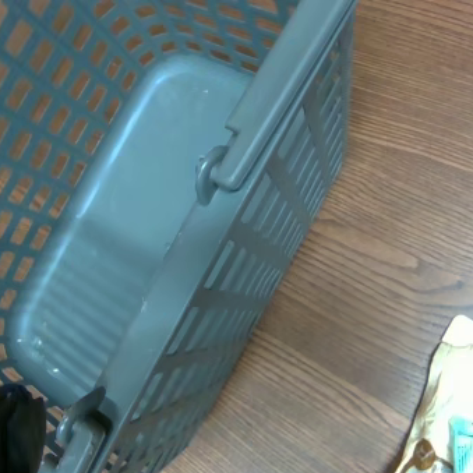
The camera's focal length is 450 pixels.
Tool tip moves 300 mm along its heading. Still short of the grey plastic basket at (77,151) afterwards? Answer yes or no. -> yes
side-to-side offset of the grey plastic basket from fingertips
Give it in millimeters. Answer in a sentence. -> Taken left-right from the claw, the grey plastic basket is located 171 mm to the left.
